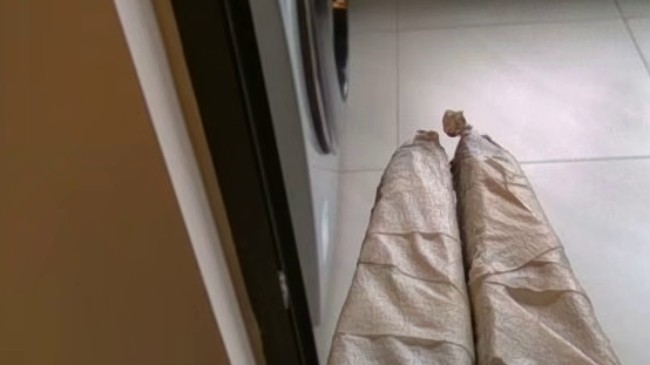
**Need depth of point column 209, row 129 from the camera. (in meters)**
0.598 m

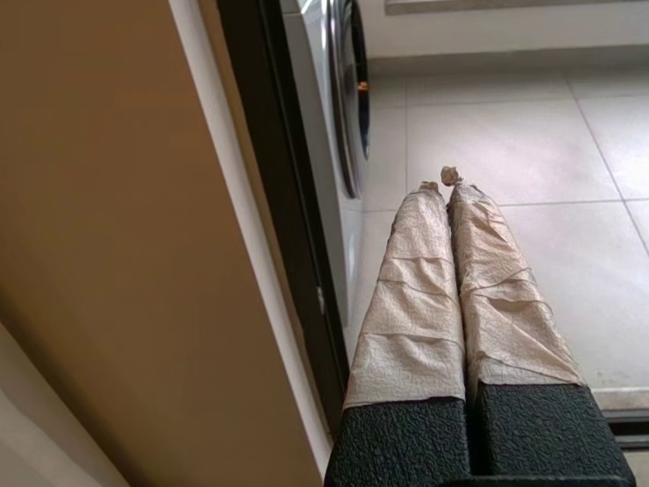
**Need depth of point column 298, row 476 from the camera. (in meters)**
0.889 m

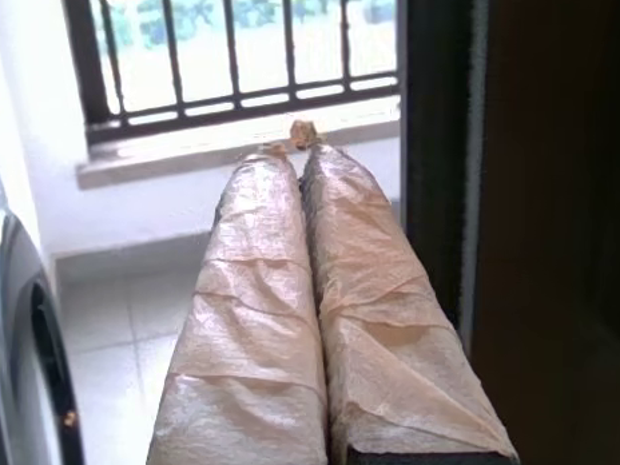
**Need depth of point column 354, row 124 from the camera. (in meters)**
1.929 m

